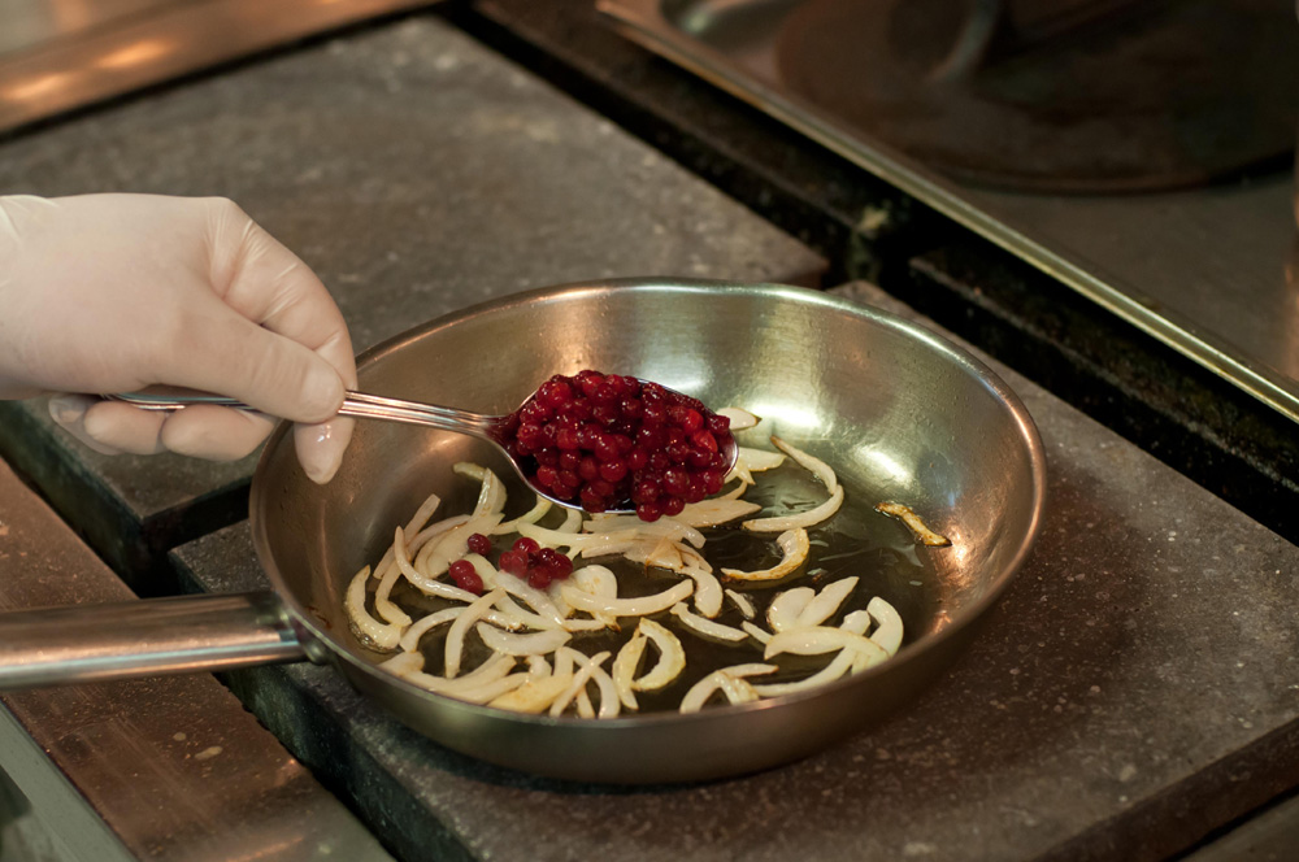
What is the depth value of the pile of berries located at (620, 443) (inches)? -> That's 23.7 in.
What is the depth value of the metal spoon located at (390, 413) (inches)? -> That's 23.7 in.
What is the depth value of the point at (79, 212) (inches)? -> That's 23.1 in.
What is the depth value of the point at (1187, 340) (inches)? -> That's 26.8 in.
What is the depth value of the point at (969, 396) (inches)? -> That's 24.7 in.
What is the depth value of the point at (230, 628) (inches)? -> That's 21.8 in.
